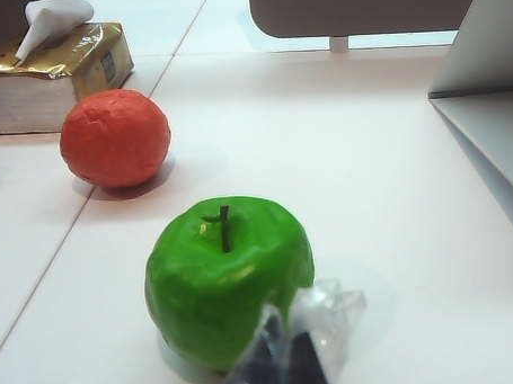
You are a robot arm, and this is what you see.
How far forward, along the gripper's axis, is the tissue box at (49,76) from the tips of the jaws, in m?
0.338 m
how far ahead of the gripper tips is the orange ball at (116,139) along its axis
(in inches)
9.3 in
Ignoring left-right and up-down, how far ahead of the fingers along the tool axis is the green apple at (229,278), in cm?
9.5 cm
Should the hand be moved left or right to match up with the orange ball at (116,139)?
left
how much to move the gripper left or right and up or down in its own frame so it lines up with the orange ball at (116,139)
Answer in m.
0.141 m to the left and 0.093 m down
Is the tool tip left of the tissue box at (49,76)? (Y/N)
N
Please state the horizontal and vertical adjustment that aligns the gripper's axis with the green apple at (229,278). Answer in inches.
1.4 in to the left and 3.1 in down
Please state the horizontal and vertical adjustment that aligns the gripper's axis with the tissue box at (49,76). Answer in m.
0.235 m to the left and 0.089 m down
